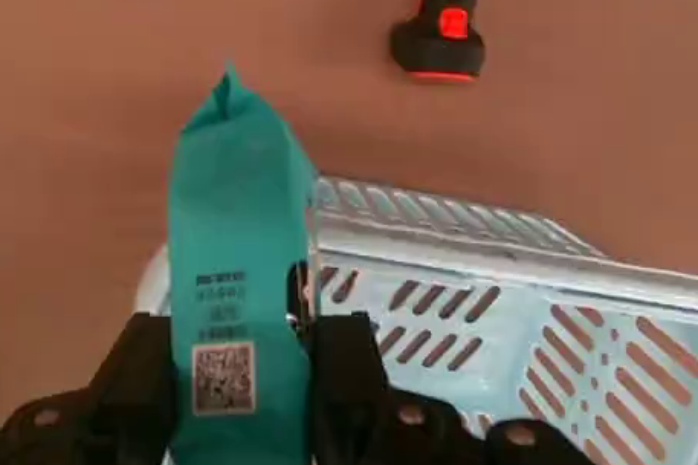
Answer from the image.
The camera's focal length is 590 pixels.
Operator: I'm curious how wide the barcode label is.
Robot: About 12 mm.
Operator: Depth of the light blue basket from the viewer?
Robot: About 472 mm.
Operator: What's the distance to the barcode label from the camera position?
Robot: About 113 mm.
